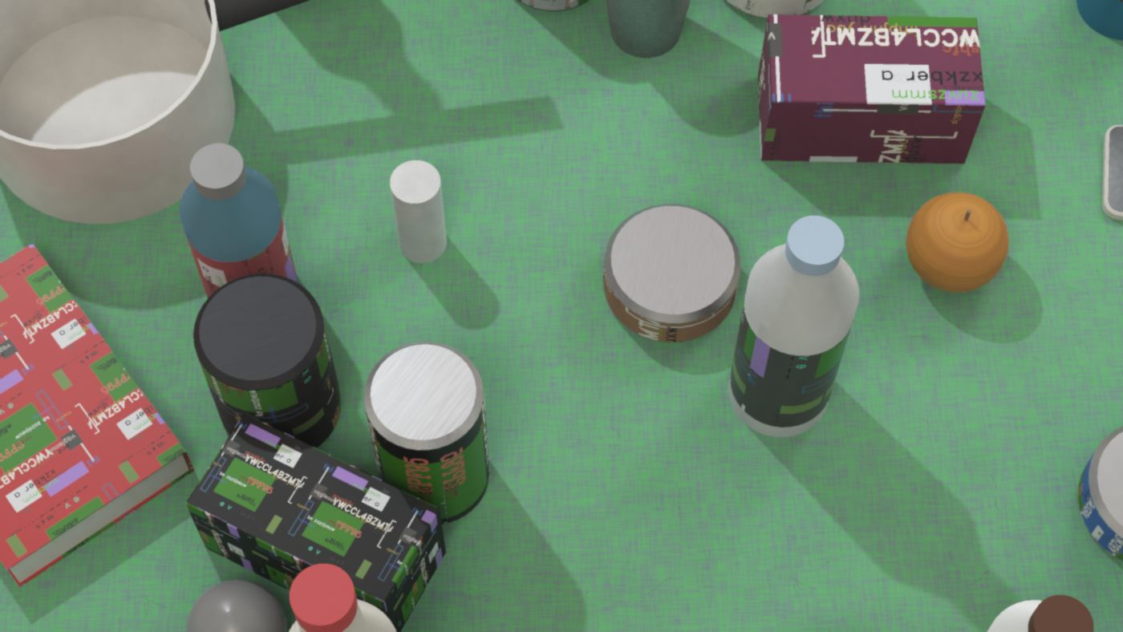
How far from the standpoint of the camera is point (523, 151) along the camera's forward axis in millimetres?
1278

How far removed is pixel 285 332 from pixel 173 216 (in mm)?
201

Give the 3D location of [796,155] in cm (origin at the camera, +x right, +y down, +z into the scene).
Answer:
(15.4, -10.5, 126.8)

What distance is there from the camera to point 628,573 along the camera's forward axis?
1145 millimetres

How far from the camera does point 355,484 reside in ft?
3.581

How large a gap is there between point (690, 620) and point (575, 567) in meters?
0.074

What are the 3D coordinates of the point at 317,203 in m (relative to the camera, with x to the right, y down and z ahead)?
(-0.159, -0.073, 1.260)

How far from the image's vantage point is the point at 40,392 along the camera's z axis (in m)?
1.164

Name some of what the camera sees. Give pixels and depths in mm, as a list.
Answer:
- bottle (793, 330): 1064 mm
- can (671, 273): 1197 mm

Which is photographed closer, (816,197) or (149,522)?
(149,522)

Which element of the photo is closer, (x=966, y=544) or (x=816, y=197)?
(x=966, y=544)

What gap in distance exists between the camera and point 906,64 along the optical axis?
1.226 metres

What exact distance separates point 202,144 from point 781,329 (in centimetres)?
40.8

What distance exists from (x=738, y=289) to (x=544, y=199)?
0.140 m

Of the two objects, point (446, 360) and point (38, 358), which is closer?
point (446, 360)

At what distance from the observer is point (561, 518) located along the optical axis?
45.70 inches

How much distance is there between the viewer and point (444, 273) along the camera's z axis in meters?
1.236

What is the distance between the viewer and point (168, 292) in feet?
4.034
